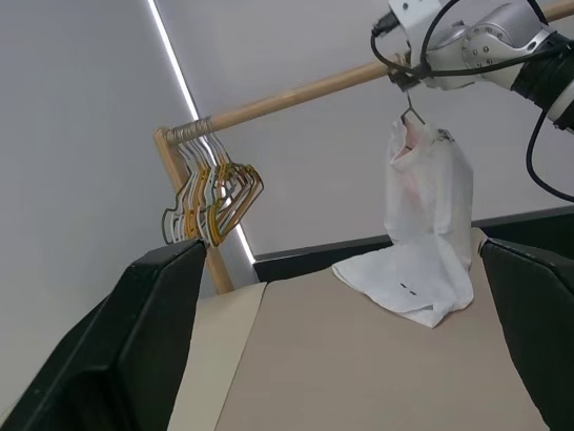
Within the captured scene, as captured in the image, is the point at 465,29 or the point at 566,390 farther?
the point at 465,29

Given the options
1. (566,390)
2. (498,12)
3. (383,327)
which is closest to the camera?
(566,390)

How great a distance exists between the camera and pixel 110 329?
6.5 centimetres

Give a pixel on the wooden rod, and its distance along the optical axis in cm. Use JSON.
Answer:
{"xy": [314, 83], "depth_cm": 69.2}

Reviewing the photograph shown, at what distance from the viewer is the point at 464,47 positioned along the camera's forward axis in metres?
0.380

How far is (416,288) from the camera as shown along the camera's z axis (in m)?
0.580

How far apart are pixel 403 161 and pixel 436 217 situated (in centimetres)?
9.2

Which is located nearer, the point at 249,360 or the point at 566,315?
the point at 566,315

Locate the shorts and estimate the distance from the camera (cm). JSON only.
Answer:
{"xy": [427, 188], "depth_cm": 58.6}

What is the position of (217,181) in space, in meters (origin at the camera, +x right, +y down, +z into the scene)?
(-0.120, -0.058, 0.723)

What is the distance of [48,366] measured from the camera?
0.062 m

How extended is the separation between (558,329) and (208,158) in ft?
2.395

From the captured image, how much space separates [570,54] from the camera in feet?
1.079

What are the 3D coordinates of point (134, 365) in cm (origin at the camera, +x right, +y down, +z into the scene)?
(-2.4, 2.3, 6.4)

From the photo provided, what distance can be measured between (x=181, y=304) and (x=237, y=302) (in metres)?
0.673

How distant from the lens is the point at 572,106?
33.0 centimetres

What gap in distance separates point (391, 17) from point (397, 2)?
0.020m

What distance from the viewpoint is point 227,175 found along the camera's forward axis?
0.756 m

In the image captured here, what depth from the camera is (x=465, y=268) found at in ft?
1.870
